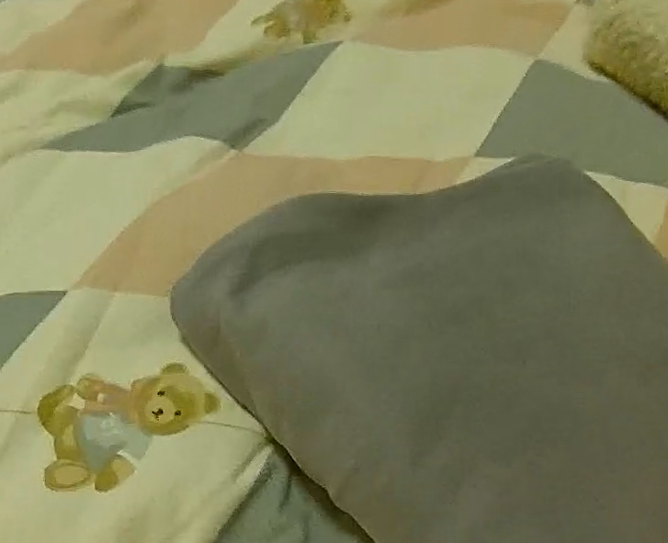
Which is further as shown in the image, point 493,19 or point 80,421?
point 493,19

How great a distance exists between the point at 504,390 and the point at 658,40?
0.34 m

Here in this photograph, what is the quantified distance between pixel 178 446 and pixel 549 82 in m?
0.36

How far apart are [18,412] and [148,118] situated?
0.22 meters

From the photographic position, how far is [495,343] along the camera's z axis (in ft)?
0.90

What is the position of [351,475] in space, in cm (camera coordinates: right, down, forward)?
(0.7, 7.1, 23.5)

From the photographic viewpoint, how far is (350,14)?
0.52 meters

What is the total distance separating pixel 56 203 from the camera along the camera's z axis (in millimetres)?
351

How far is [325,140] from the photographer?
0.42m

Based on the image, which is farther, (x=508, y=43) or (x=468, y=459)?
(x=508, y=43)

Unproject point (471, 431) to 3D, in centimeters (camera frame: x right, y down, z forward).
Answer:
(5.0, 5.5, 24.0)

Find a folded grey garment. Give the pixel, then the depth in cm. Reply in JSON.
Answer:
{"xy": [477, 355], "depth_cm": 26.8}

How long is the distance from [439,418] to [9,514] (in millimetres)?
171

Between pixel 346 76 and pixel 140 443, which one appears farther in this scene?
pixel 346 76

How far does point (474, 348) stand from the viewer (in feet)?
0.89

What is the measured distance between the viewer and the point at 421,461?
0.23 metres

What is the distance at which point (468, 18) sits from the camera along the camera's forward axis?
20.85 inches

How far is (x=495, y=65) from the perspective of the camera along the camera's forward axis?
472mm
